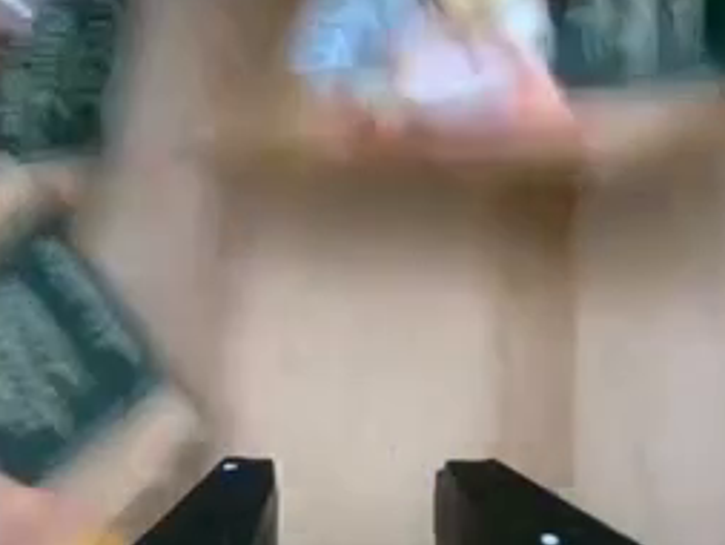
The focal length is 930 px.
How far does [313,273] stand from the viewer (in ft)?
0.467

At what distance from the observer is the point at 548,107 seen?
5.67 inches

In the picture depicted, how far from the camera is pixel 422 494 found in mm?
124

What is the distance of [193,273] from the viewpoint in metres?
0.147

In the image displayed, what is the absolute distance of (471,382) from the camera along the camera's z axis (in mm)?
129

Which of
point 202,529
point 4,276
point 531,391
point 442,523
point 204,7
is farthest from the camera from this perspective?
point 204,7

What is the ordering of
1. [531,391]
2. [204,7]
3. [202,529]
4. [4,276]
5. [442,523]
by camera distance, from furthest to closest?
[204,7]
[4,276]
[531,391]
[442,523]
[202,529]

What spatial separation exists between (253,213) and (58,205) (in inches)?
1.37

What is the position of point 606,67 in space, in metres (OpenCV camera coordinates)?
(0.036, -0.030, 0.145)

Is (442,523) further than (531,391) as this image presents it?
No

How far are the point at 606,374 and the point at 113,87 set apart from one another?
0.099 metres

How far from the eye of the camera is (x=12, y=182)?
0.160m

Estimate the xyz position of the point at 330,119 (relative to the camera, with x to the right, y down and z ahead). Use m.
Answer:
(-0.006, -0.025, 0.153)

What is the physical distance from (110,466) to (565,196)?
0.077 m

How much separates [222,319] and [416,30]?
0.189 feet

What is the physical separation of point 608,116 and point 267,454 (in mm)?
70

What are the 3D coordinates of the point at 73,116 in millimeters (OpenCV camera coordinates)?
(-52, -28, 164)

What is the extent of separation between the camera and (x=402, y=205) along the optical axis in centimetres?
14.4

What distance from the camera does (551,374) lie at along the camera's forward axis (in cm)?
12.7

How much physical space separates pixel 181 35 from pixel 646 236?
3.50 inches

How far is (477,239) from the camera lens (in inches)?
5.47

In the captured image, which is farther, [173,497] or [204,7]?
[204,7]
